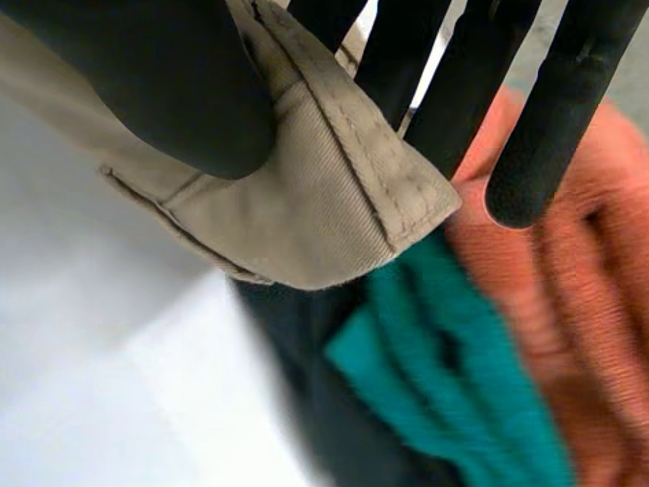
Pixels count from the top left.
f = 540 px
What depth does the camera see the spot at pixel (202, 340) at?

roughly 9.5 inches

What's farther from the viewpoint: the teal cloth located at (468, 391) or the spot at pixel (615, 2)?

the teal cloth located at (468, 391)

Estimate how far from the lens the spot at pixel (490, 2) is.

roughly 4.9 inches

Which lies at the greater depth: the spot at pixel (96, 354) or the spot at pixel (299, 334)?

the spot at pixel (299, 334)

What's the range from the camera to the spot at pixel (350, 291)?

roughly 9.6 inches

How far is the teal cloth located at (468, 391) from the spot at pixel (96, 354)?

roughly 5.7 inches

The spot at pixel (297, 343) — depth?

roughly 10.0 inches

